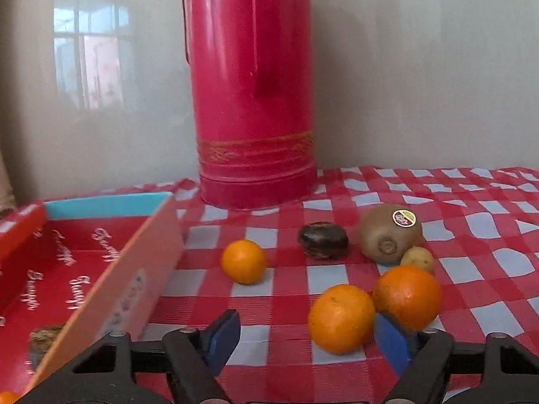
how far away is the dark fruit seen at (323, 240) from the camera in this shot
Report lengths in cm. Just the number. 24.6
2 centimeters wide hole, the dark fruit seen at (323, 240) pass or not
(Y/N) N.
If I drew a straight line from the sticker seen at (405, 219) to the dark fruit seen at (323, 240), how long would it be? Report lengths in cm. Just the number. 6.5
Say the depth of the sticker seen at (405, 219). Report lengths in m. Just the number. 0.232
